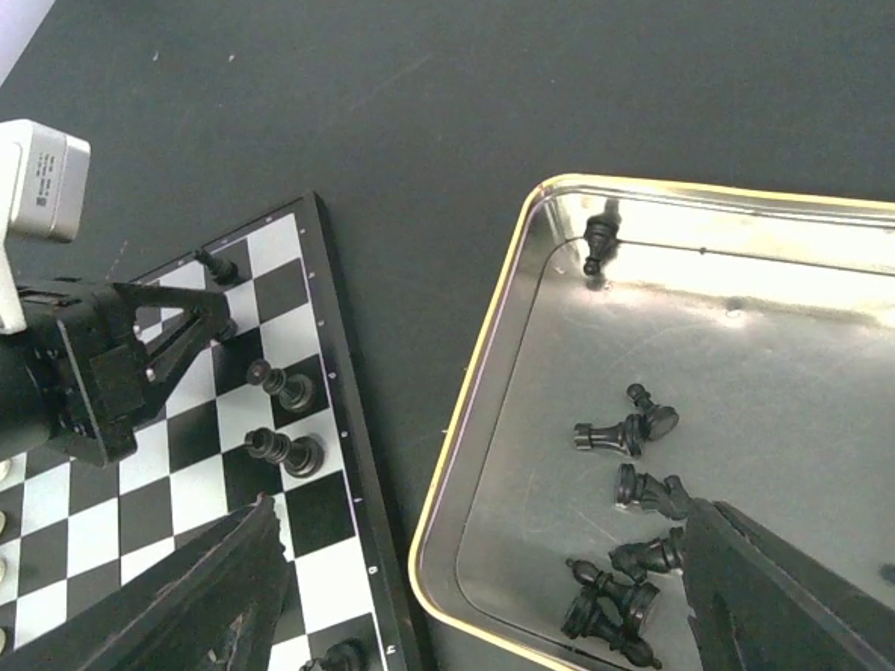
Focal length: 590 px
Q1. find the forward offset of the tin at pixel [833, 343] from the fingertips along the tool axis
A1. 14.8 centimeters

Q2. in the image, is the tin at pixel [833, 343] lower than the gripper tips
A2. no

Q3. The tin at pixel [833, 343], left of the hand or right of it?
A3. right

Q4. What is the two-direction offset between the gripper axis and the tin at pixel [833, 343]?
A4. 14.8 centimeters right; 4.0 centimeters down

